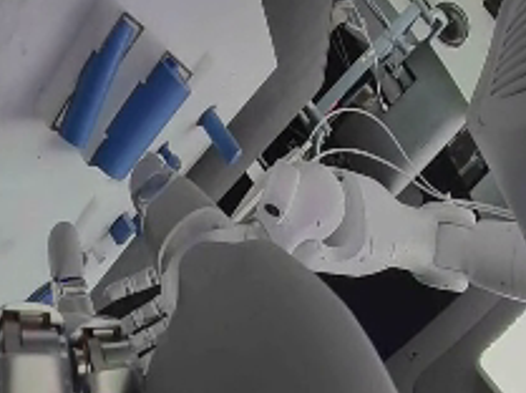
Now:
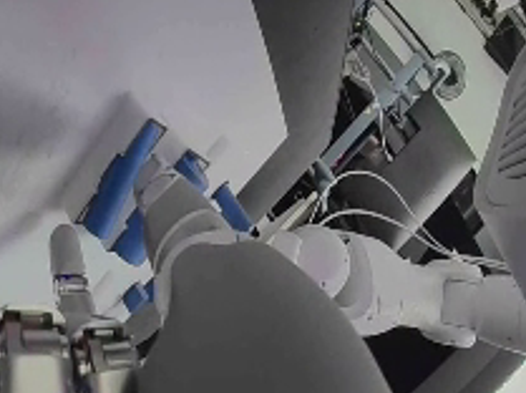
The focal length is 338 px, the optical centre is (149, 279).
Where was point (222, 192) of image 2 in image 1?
[211, 118]
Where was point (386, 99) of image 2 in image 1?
[381, 47]
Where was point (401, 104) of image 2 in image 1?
[397, 54]
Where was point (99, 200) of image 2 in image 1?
[75, 101]
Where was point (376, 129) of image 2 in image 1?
[371, 78]
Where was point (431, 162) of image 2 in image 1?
[428, 113]
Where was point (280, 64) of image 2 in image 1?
out of view
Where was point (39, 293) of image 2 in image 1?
[20, 215]
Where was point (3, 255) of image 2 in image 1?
out of view
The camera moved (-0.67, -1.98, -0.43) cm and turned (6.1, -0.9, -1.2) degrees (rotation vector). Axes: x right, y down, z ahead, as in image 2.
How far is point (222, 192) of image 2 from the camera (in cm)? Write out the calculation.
In image 1: (211, 118)
Lens distortion: too large to triangulate
Estimated depth ≈ 28.5 cm
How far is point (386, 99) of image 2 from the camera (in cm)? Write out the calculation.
In image 1: (381, 47)
Lens distortion: too large to triangulate
Estimated depth ≈ 111.0 cm
